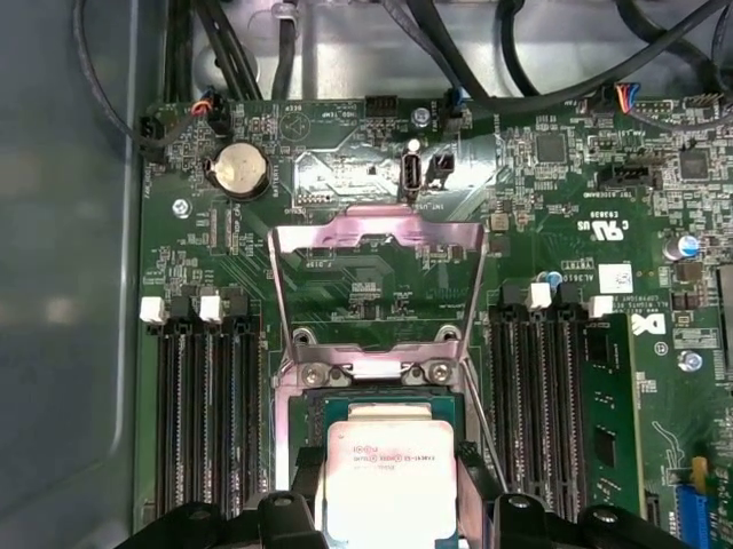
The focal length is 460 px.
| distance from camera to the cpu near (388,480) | 14.9 cm |
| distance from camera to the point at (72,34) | 14.0 cm |
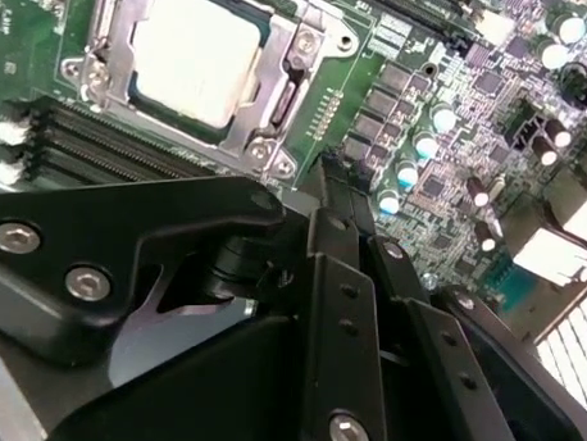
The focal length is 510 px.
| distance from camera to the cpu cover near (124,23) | 18.5 cm |
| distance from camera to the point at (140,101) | 20.1 cm |
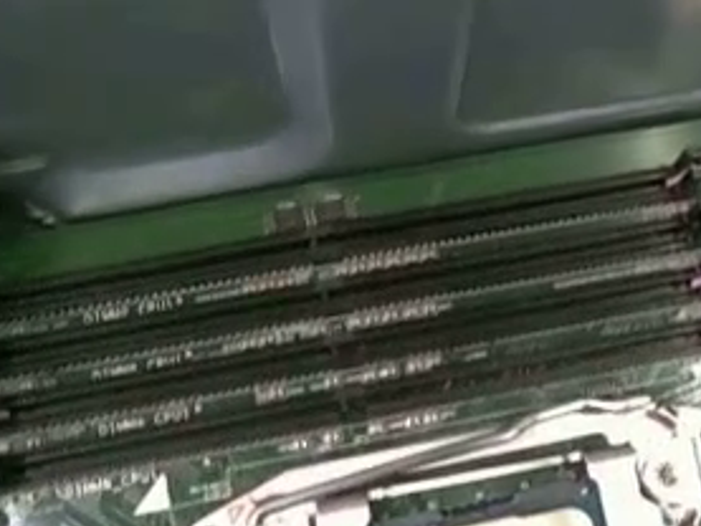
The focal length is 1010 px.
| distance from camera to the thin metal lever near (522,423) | 18.1 cm |
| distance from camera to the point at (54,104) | 16.0 cm |
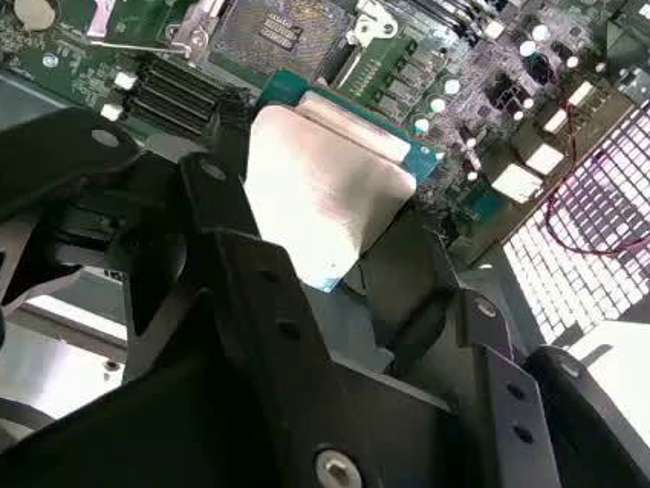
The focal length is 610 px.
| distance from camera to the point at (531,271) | 32.3 cm |
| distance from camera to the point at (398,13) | 30.3 cm |
